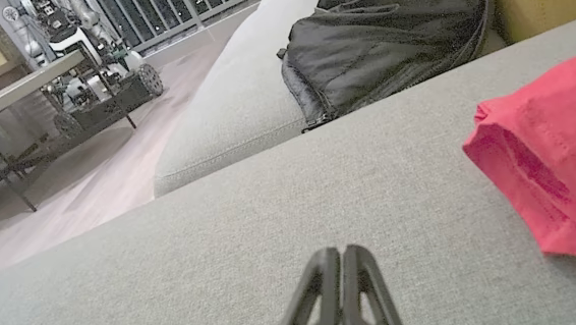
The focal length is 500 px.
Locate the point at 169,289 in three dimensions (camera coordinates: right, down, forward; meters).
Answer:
(-0.082, 0.090, 0.360)

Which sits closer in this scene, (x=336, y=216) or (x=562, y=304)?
(x=562, y=304)

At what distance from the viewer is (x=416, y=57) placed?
0.602 metres

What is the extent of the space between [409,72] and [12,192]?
291.5 centimetres

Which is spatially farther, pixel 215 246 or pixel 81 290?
pixel 81 290

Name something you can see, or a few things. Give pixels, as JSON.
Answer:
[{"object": "low table", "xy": [6, 99]}]

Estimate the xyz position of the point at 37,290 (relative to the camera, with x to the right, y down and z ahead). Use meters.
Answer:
(-0.234, 0.121, 0.491)

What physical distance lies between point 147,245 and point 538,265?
0.323 m

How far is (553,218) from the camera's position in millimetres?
238

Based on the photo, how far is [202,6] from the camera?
173.33 inches

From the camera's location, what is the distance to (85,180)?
241.0 cm

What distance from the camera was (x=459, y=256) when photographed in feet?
0.831

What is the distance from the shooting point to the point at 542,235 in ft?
0.776

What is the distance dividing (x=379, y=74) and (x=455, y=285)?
0.402 meters

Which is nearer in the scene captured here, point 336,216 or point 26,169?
point 336,216

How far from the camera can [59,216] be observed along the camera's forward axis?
212.5 cm

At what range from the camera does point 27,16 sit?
3.111 meters

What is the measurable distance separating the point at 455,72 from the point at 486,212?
0.232m
